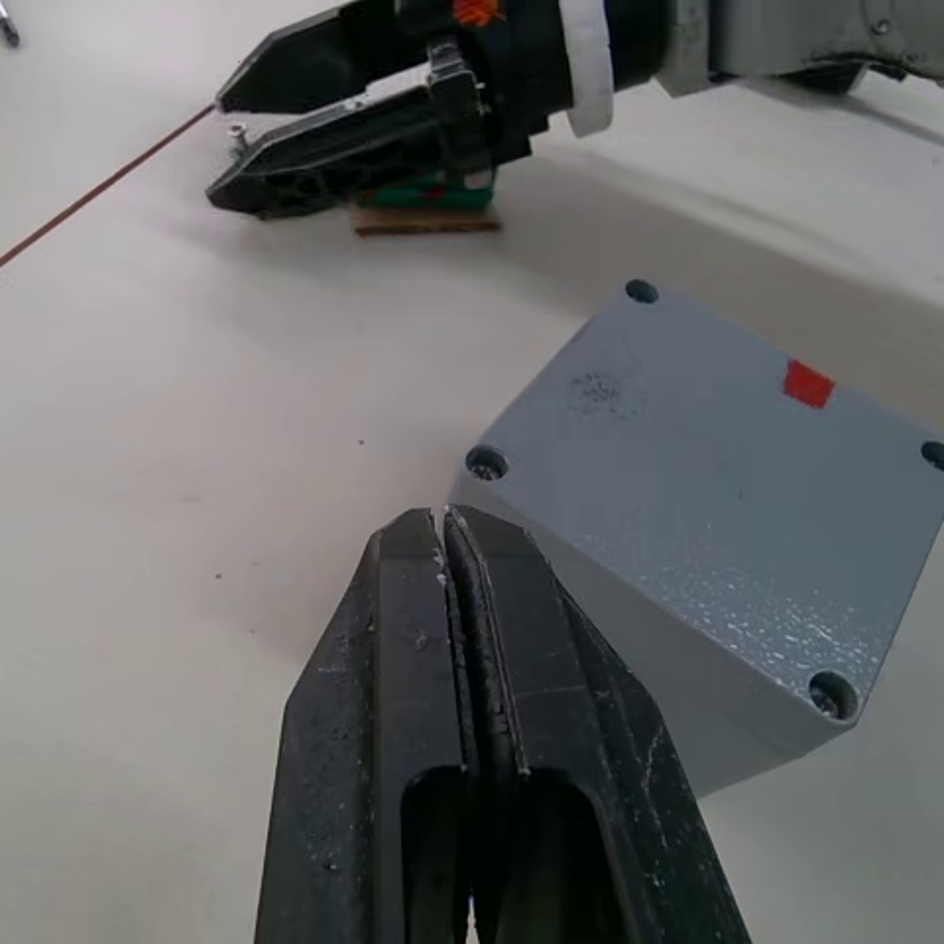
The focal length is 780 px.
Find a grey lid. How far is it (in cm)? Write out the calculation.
Pixel: (714, 425)
Opposite edges: (558, 354), (878, 674)
Size in the image = sqrt((878 - 558)**2 + (674 - 354)**2) = 453 px
Physical size ~ 8.0 cm
Depth = focal length * physical size / size in the image = 780 * 8.0 / 453 = 13.8 cm
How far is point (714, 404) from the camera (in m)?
0.155
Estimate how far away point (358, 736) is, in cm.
6.2
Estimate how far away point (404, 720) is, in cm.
6.1
